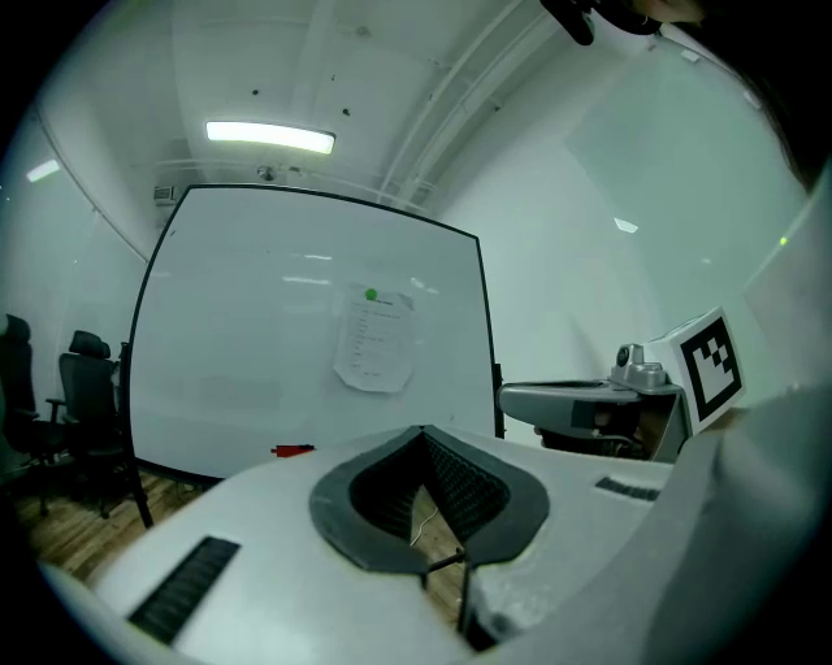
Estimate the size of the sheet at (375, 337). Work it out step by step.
True size ~ 30.0 cm
Opposite edges: (369, 391), (381, 290)
Apparent size = sqrt((381 - 369)**2 + (391 - 290)**2) = 102 px
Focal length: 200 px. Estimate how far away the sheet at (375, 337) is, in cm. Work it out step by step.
Distance = focal length * true size / apparent size = 200 * 30.0 / 102 = 58.8 cm
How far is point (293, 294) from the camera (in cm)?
48.3
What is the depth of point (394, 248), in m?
0.647
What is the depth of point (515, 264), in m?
1.193
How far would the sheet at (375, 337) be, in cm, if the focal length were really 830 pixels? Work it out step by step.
Distance = focal length * true size / apparent size = 830 * 30.0 / 102 = 244.1 cm
